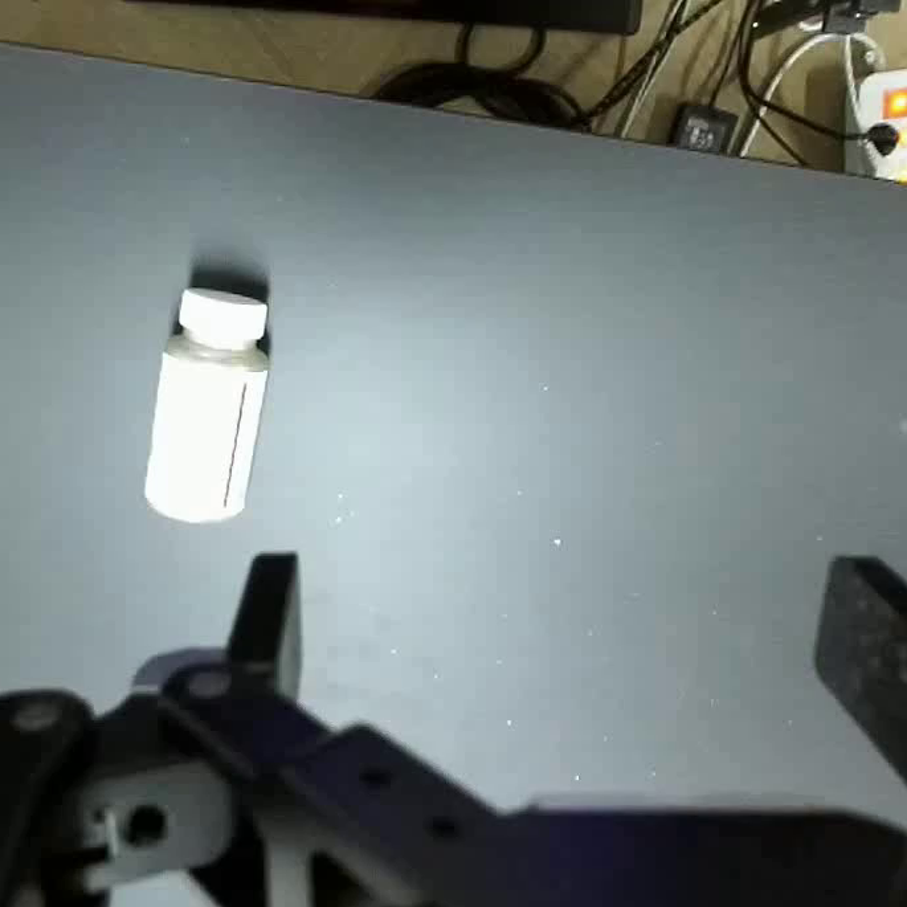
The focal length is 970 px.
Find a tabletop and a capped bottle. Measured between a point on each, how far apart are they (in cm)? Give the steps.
Tabletop: pixel (592, 397), depth ≈ 51.3 cm
Capped bottle: pixel (205, 411), depth ≈ 46.6 cm
Offset in the image plane ≈ 19.6 cm
Depth offset = 51.3 - 46.6 = 4.7 cm
Total distance = √(offset in the image plane² + depth offset²) = √(19.6² + 4.7²) = 20.2 cm
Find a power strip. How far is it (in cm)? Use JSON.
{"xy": [890, 111], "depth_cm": 123.6}
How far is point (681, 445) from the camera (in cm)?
52.2
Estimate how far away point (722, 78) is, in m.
1.271
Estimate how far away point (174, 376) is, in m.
0.467
